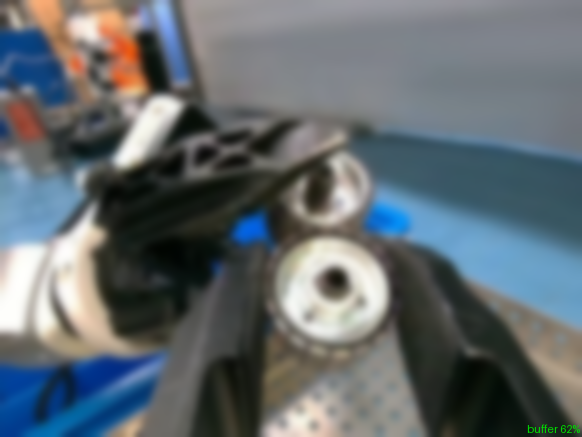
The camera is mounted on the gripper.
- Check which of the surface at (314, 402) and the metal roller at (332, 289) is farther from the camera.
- I'd go with the surface at (314, 402).
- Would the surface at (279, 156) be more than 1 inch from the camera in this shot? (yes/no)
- yes
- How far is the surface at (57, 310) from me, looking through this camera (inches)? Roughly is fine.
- I'd say 6 inches.
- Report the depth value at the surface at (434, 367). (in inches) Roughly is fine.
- 3 inches or so.
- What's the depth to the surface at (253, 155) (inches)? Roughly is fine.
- About 3 inches.
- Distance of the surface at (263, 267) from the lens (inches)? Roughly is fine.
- The depth is 3 inches.
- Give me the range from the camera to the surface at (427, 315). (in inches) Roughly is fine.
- About 3 inches from the camera.
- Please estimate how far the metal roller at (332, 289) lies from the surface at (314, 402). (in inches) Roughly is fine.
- It comes to 8 inches.
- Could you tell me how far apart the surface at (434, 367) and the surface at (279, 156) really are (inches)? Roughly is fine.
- Looks like 2 inches.
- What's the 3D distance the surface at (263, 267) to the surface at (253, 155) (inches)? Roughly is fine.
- Around 1 inch, point to point.
